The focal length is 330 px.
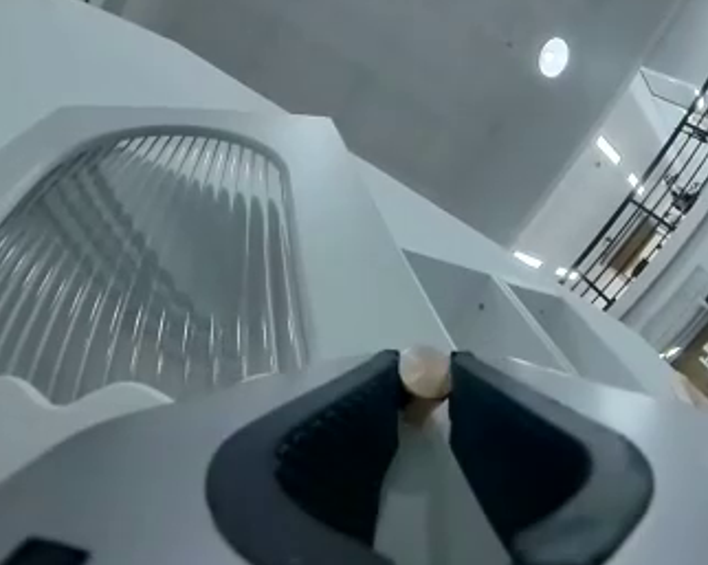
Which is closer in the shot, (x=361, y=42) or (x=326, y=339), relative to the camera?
(x=326, y=339)

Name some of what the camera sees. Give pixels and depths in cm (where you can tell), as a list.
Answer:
- small tan door knob (425, 374): 11.4 cm
- cabinet door (128, 271)

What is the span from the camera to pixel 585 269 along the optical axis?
4.249 m

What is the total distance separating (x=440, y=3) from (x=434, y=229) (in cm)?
354.6

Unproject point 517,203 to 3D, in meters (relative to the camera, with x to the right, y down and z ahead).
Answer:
(2.742, -1.256, 5.031)

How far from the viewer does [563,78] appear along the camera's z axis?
3.593 metres

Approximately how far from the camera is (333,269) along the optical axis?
0.524 ft

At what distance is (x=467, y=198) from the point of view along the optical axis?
5002mm

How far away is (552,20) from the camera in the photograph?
3069 mm

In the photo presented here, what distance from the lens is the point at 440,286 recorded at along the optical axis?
1.895 feet

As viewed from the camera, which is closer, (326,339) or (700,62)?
(326,339)

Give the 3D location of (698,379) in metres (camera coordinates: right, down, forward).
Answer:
(5.696, 2.112, 4.037)

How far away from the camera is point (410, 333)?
146mm

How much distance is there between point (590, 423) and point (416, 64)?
452.8 cm

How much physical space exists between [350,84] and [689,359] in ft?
23.192

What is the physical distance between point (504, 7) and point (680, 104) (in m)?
3.290

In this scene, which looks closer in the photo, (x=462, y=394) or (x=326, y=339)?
(x=462, y=394)

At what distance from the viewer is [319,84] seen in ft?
12.039
